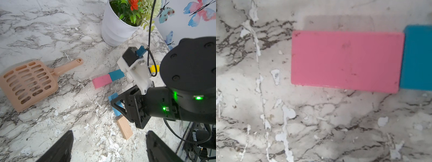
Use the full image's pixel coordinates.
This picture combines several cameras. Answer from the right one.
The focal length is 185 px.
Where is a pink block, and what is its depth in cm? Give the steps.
Pixel: (345, 60)
Edges: (291, 59), (401, 62)
Apparent span = sqrt((401 - 291)**2 + (62 - 59)**2) = 110 px
Real span ~ 5.9 cm
Distance from the camera = focal length * real span / apparent span = 185 * 5.9 / 110 = 9.9 cm
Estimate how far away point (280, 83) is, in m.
0.127
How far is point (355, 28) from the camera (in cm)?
11.0
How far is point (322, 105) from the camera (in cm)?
12.2
